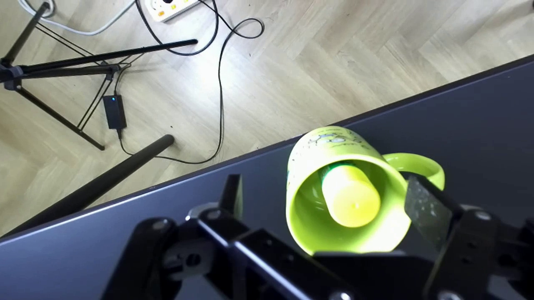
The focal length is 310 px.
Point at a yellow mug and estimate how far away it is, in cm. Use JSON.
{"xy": [315, 154], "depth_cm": 22.2}
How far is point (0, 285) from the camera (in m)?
0.38
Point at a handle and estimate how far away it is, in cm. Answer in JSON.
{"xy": [417, 161], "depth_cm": 25.2}
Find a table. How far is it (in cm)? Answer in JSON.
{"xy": [467, 120], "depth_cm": 28.5}
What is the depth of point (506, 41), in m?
0.94
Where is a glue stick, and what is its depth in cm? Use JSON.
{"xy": [351, 198], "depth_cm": 18.0}
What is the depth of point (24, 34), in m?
0.79
